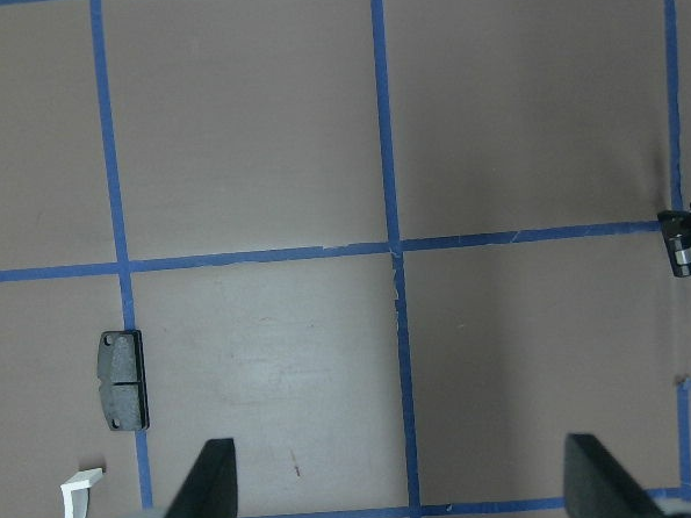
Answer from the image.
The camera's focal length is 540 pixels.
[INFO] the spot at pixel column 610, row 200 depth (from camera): 18.0 in
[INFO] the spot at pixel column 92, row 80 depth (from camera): 18.4 in
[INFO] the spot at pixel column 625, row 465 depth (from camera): 18.6 in
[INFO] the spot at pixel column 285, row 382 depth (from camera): 18.9 in
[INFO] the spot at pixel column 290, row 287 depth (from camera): 18.6 in
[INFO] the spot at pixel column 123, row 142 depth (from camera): 18.5 in
